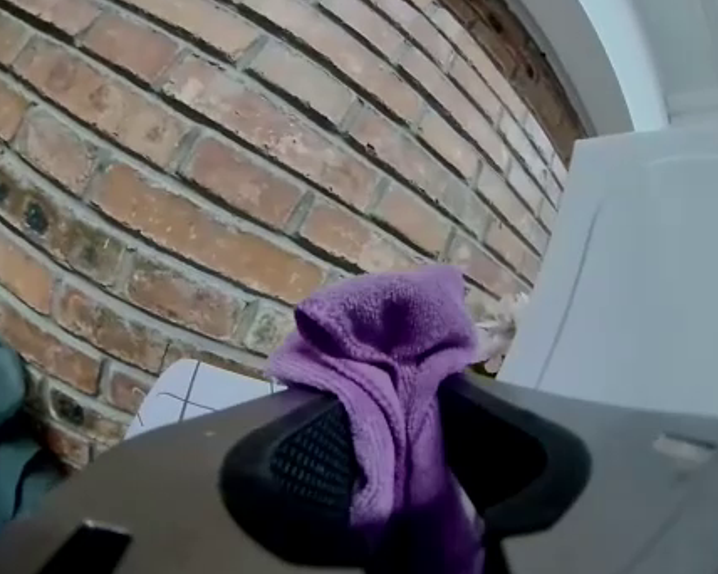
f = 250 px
i need the depth for the surface at (462, 166)
Roughly is fine. Reply in plain English.
Answer:
30 centimetres, roughly.
The surface at (452, 47) is less than 51 centimetres from camera, true? Yes or no?
Answer:
yes
Does the surface at (398, 485) or the surface at (430, 34) sit farther from the camera? Reply in plain English.
Answer:
The surface at (430, 34), it's more distant.
Need to know if the purple cloth at (393, 400) is further from the camera than the surface at (562, 74). Yes or no?
Answer:
no
